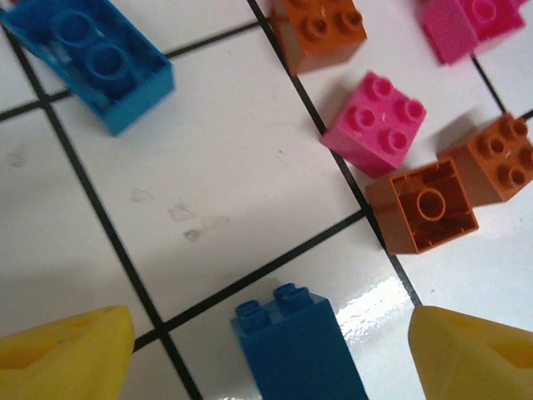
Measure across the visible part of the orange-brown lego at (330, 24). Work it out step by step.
Actual size: about 3.6 cm
Endpoints: (278, 39), (360, 17)
Apparent size = sqrt((360 - 278)^2 + (39 - 17)^2) = 85 px
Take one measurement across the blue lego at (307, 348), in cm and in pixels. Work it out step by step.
Actual size: about 3.0 cm
Endpoints: (252, 372), (341, 335)
Apparent size = sqrt((341 - 252)^2 + (372 - 335)^2) = 96 px
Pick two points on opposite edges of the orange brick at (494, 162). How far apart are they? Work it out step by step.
Actual size: about 3.1 cm
Endpoints: (477, 133), (514, 195)
Apparent size = sqrt((514 - 477)^2 + (195 - 133)^2) = 72 px
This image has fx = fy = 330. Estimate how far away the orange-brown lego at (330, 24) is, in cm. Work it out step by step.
Depth = focal length * actual size / apparent size = 330 * 3.6 / 85 = 14.0 cm
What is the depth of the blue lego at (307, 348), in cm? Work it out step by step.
Depth = focal length * actual size / apparent size = 330 * 3.0 / 96 = 10.3 cm
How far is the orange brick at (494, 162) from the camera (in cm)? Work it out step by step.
Depth = focal length * actual size / apparent size = 330 * 3.1 / 72 = 14.2 cm
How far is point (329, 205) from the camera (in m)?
0.145
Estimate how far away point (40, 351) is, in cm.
7.2
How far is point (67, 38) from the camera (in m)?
0.118
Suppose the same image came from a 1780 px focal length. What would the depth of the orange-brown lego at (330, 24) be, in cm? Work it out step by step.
Depth = focal length * actual size / apparent size = 1780 * 3.6 / 85 = 75.4 cm
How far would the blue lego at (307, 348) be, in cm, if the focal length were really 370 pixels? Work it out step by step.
Depth = focal length * actual size / apparent size = 370 * 3.0 / 96 = 11.6 cm
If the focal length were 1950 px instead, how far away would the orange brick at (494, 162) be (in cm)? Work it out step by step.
Depth = focal length * actual size / apparent size = 1950 * 3.1 / 72 = 84.0 cm
